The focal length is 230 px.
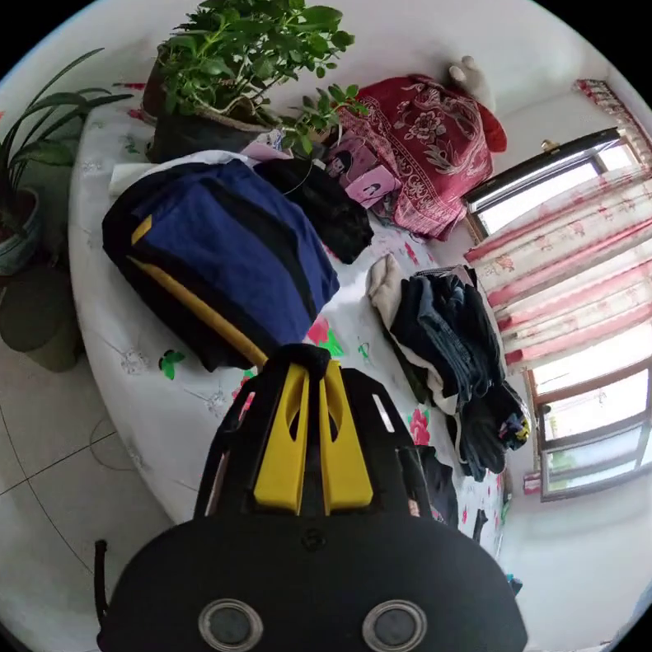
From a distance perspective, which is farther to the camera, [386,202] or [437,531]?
[386,202]

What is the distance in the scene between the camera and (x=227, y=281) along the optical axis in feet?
0.85

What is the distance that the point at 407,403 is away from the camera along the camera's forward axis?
656 mm

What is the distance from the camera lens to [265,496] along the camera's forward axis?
54 mm

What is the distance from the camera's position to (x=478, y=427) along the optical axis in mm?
760

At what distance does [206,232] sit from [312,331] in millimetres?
302

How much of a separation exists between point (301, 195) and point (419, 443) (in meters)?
0.83

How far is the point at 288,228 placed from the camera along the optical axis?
339 mm

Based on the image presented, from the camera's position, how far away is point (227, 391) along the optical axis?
0.31 meters

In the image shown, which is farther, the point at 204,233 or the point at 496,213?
the point at 496,213

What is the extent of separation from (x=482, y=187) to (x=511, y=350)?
127.3 centimetres

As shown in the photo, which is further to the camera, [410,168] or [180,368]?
[410,168]

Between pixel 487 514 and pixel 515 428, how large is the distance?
0.97 m

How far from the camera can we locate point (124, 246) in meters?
0.22

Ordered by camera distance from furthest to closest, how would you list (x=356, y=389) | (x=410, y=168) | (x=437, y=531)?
(x=410, y=168) → (x=356, y=389) → (x=437, y=531)

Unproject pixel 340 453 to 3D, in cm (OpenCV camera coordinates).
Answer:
(0.5, 4.2, 7.0)

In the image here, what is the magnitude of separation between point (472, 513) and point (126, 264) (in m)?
1.58

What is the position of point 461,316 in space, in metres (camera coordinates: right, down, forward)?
(0.420, -0.042, 0.658)

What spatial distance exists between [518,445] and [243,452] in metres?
1.05

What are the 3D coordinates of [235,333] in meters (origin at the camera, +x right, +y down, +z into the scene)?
(-0.105, 0.007, 0.256)

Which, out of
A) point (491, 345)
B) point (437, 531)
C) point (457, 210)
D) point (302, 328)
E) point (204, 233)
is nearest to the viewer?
point (437, 531)

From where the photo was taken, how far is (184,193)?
232 millimetres

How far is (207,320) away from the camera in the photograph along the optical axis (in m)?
0.25
